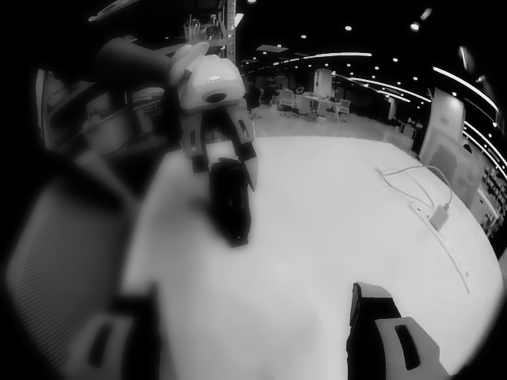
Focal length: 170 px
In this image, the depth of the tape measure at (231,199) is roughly 199 millimeters.
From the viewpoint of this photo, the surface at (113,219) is 210 millimeters away.
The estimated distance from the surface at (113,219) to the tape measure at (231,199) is 219 millimeters.
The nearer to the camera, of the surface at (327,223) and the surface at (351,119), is the surface at (327,223).
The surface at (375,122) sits 4016 millimeters from the camera.
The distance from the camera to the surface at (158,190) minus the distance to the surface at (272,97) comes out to -3942 millimeters.
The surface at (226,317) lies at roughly 143 millimeters from the camera.
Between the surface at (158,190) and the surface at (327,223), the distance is 335 millimeters.
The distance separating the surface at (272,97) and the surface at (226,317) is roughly 5242 millimeters.
